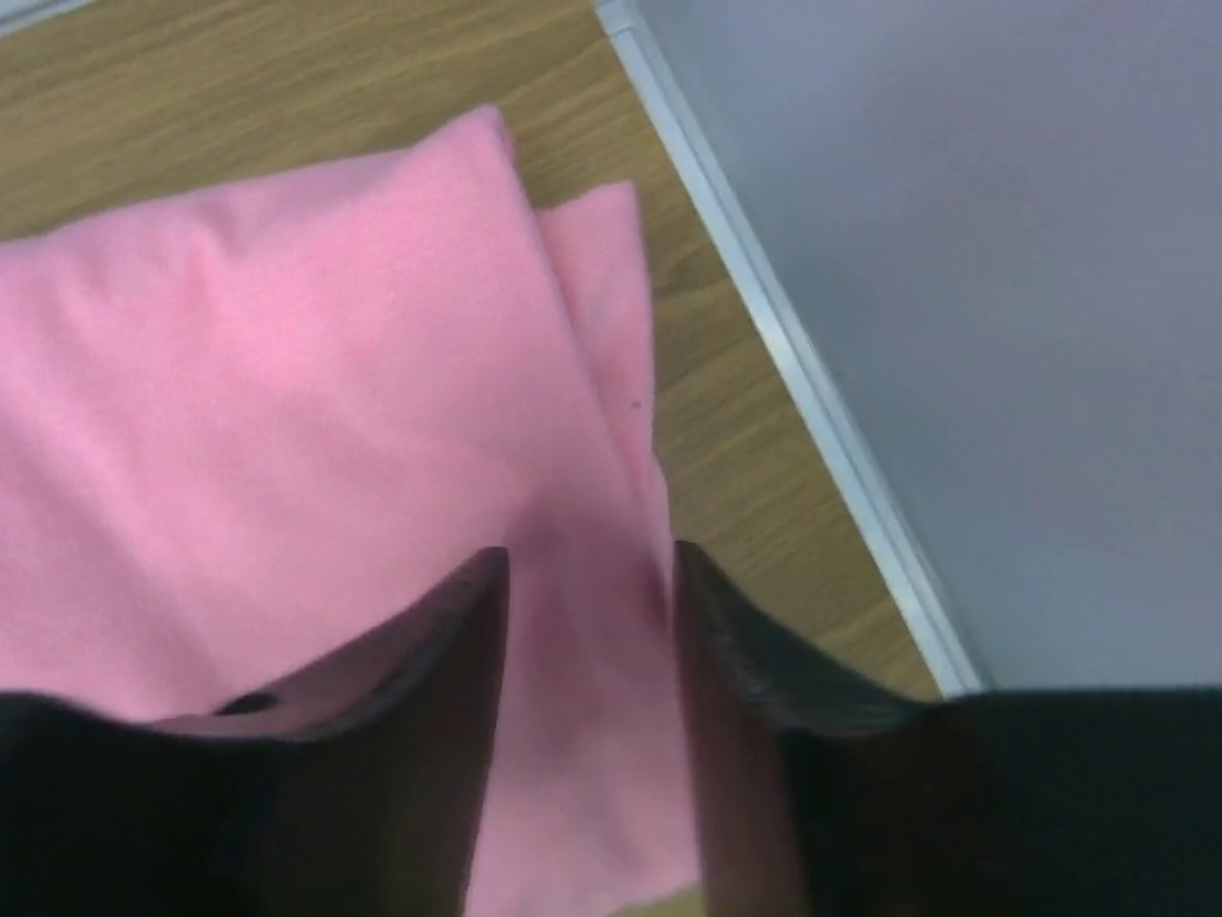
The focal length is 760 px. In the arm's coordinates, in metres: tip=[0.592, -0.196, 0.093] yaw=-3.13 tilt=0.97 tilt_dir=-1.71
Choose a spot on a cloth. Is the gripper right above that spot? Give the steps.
Cloth: at (291, 390)
Spot straight below the gripper: (568, 556)
Offset right in the picture ≈ -0.063 m
Offset up in the picture ≈ 0.039 m
Picture right, in the arm's axes = (cos(yaw), sin(yaw)) = (cos(-3.13), sin(-3.13)) = (-1.000, -0.012)
Picture up, in the arm's axes = (-sin(yaw), cos(yaw)) = (0.012, -1.000)
Move = offset right × picture right + offset up × picture up = -0.063 × (-1.000, -0.012) + 0.039 × (0.012, -1.000) = (0.063, -0.038) m
New position = tip + move = (0.592, -0.196) + (0.063, -0.038) = (0.655, -0.234) m
Length of the move = √(0.063² + (-0.038)²) = 0.074 m
Lined up (within 0.02 m)? 0.074 ≥ 0.02, so no
